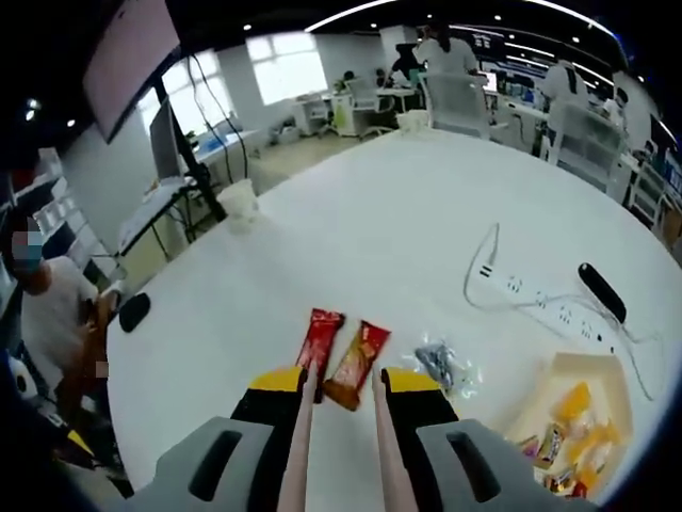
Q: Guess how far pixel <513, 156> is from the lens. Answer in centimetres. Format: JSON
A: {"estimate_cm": 46.6}
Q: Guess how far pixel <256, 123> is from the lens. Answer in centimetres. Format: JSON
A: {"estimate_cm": 362.5}
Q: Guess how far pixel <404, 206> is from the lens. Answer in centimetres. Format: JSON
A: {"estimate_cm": 36.2}
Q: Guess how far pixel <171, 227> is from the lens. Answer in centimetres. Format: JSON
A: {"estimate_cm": 158.6}
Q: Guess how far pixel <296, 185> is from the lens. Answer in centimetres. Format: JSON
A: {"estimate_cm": 50.5}
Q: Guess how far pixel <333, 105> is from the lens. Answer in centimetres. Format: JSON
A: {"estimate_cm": 307.3}
